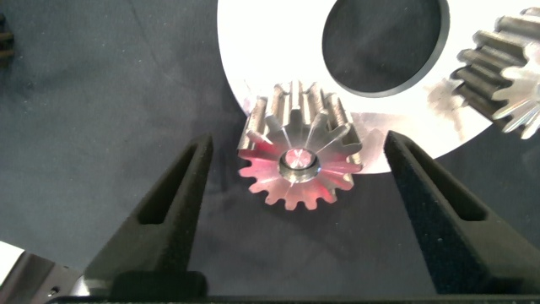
Q1. Need depth of the point at (299, 43) from the camera. (in centimetres) Roughly is fine.
A1. Estimated at 12cm.

Q2. Can you see whether the point at (486, 261) or the point at (310, 64) is farther from the camera?
A2. I'd go with the point at (310, 64).

Q3. Need depth of the point at (186, 280) from the camera. (in centimetres) Roughly is fine.
A3. Roughly 6cm.

